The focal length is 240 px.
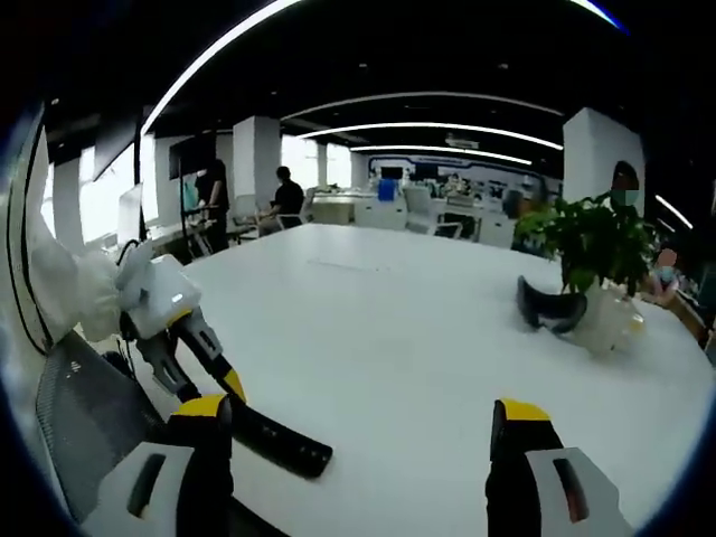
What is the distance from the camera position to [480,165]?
4.54 meters

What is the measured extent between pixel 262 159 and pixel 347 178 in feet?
8.29

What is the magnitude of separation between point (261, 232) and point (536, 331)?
8.992 ft

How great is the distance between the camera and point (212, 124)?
110.54 inches

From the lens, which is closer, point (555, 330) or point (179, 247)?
point (555, 330)

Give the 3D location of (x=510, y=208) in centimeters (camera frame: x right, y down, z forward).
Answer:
(190.7, -100.2, 243.4)

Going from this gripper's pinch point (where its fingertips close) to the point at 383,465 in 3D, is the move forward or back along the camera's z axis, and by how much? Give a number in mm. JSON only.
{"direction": "forward", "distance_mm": 54}

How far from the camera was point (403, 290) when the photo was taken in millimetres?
543

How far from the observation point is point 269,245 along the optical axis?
3.041 ft

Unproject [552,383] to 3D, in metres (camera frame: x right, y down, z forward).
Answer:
(0.291, 0.145, 0.248)

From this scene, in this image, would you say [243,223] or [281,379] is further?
[243,223]

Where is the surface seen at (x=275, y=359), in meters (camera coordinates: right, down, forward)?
(-0.126, 0.107, 0.324)

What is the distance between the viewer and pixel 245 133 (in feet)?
9.76

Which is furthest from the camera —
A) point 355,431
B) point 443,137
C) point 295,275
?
point 443,137

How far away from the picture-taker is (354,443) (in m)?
0.21

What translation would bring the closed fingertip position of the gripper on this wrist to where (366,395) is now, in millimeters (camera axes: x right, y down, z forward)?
(-4, 78, 143)

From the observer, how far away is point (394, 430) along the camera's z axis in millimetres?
222

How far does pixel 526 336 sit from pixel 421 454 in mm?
313

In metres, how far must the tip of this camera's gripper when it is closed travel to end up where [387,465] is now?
0.13

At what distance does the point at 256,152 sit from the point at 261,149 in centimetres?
11.4

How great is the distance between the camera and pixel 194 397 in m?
0.19

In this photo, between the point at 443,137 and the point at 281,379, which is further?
the point at 443,137

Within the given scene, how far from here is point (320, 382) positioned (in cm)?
28.9

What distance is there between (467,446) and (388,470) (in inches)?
3.46

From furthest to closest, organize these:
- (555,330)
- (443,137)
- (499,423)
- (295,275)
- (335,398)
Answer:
(443,137) > (295,275) > (555,330) > (335,398) > (499,423)

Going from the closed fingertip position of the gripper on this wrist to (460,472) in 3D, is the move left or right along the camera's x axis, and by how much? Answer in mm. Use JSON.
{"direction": "right", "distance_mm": 87}

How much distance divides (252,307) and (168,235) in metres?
1.82
